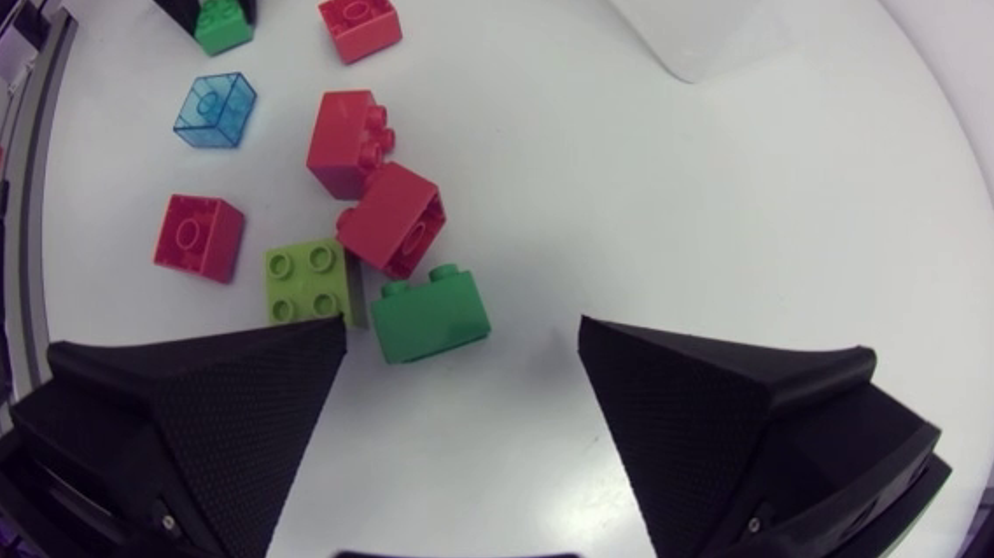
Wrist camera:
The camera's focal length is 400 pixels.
(1) How wide is the dark green brick at (x=433, y=315), for grasping purposes?
Solution: 2.1 cm
(2) Distance from the lime brick at (x=310, y=282) to the dark green brick at (x=433, y=315)?
Solution: 4.7 cm
(3) How long would the dark green brick at (x=433, y=315) be if I held it up to a ruler?
Solution: 3.3 cm
(4) How far into the scene is the dark green brick at (x=433, y=315), counting from the camera?
Solution: 11.4 cm
